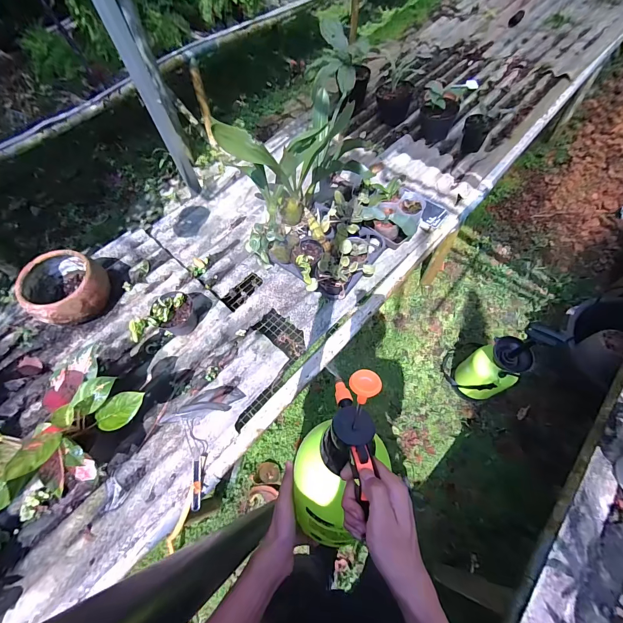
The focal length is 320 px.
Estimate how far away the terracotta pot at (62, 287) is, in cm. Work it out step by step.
Opposite edges: (14, 287), (110, 287)
Real size: about 32.2 cm
Apparent size = 110 - 14 = 96 px
Depth = focal length * real size / apparent size = 320 * 32.2 / 96 = 107.3 cm
